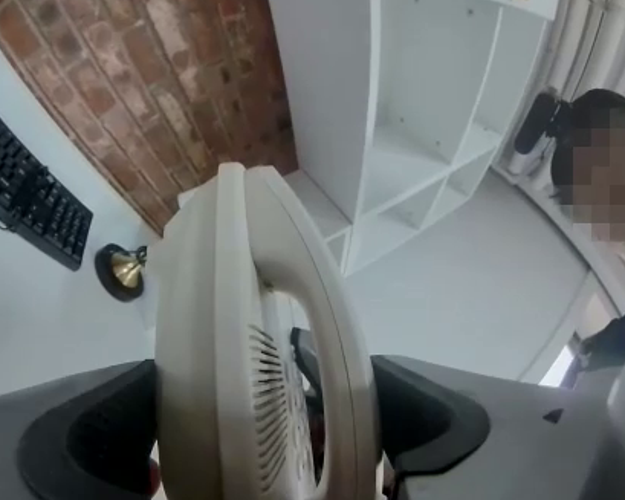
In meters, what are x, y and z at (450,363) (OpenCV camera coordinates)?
(0.587, 0.460, 0.884)

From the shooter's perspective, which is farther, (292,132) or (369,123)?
(292,132)

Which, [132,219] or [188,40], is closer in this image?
[188,40]

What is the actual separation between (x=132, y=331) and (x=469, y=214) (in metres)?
1.554

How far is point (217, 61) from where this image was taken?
35.7 centimetres

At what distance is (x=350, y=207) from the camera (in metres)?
0.477

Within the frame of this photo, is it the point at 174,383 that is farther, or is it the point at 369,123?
the point at 369,123

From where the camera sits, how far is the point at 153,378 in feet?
0.218

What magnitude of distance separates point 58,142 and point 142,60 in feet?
0.691

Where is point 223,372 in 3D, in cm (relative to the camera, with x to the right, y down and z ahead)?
(-2.6, 3.8, 6.2)

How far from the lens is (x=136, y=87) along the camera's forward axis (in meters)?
0.299

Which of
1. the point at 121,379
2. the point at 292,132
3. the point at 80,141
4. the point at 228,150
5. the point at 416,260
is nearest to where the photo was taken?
the point at 121,379

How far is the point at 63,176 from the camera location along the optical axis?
0.242 meters

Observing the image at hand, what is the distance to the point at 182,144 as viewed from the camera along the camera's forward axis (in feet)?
1.446

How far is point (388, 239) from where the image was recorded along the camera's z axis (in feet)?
2.599

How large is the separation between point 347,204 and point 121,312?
49.8 cm

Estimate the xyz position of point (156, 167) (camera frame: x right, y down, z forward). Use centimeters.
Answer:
(-35.1, -19.5, 43.9)

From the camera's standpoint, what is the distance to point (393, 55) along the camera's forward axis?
0.486 meters

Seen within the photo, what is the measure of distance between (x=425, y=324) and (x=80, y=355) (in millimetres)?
1117

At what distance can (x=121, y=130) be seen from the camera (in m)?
0.334

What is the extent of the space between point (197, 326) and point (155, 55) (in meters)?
0.491

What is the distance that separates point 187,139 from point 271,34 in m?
0.292

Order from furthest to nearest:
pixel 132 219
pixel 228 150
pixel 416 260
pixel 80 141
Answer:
1. pixel 416 260
2. pixel 228 150
3. pixel 132 219
4. pixel 80 141
